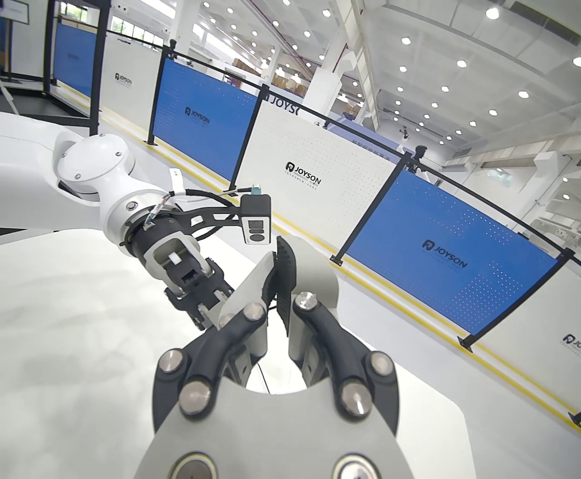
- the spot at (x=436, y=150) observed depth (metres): 6.33
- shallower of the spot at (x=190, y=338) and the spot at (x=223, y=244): spot at (x=190, y=338)
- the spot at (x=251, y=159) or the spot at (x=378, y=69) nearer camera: spot at (x=251, y=159)
